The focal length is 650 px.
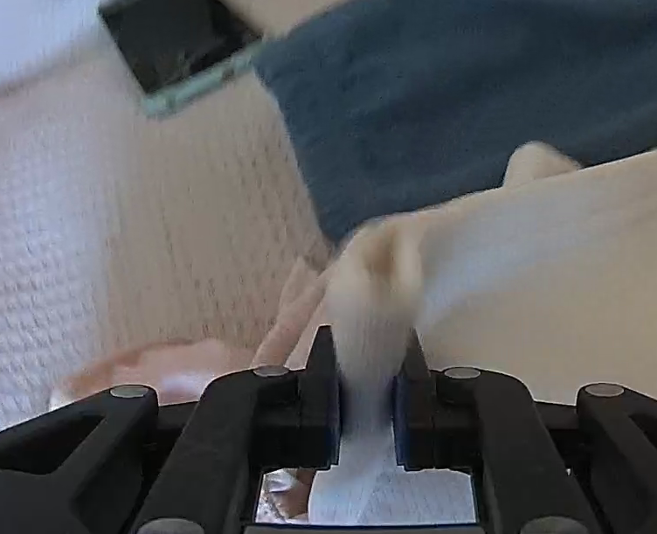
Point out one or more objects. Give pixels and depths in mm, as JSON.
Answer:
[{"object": "sofa", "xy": [16, 252], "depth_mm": 312}, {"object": "phone", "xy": [182, 38], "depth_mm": 363}]

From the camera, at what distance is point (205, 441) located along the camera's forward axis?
0.271 feet

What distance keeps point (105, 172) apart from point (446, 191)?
0.607 feet

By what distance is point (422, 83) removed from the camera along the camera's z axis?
0.250 metres

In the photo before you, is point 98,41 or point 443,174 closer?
point 443,174

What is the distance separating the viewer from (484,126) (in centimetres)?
24.8

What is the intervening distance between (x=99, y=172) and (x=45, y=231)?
42mm

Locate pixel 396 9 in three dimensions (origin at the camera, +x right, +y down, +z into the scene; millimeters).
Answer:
(28, -107, 256)

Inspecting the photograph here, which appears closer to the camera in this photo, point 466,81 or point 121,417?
point 121,417

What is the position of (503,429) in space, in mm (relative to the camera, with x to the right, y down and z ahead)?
(23, 22, 82)

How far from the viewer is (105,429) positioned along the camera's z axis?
84 millimetres

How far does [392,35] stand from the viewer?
255 millimetres

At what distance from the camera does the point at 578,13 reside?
25.0 centimetres

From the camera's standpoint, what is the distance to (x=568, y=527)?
63 mm

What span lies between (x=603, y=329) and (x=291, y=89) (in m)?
0.151

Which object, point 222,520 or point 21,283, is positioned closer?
point 222,520

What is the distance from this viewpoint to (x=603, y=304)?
167 millimetres

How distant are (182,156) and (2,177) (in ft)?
0.390
